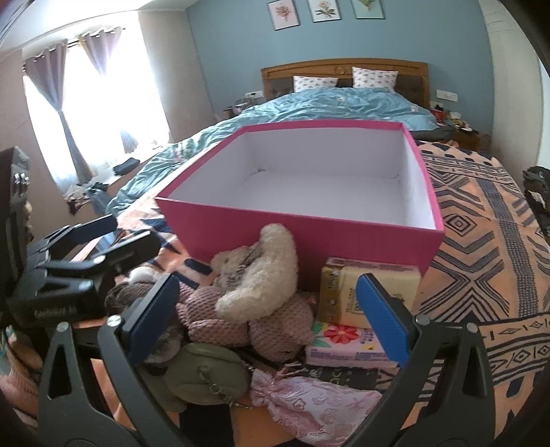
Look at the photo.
[request] What's the distance to the cream plush toy at (265, 272) from the camera position? In inches, please.
[reply] Around 5.4 inches.
[request] What's the distance to the green pouch at (206, 375) from the camera position? In inches, please.
[reply] Around 4.4 inches.
[request] Find which of the spot at pixel (204, 126) and the pink knitted toy at (279, 333) lies farther from the camera.
[reply] The spot at pixel (204, 126).
[request] Need depth of the spot at pixel (331, 297) from the camera. In inches, please.
[reply] Around 5.8 inches.
[request] Is it more than 2 inches from the camera to the flowered pink packet at (347, 344)? Return a boolean.
[reply] True
[request] Distance of the pink box at (303, 237) from the lens? In inches, please.
[reply] Around 6.4 inches.
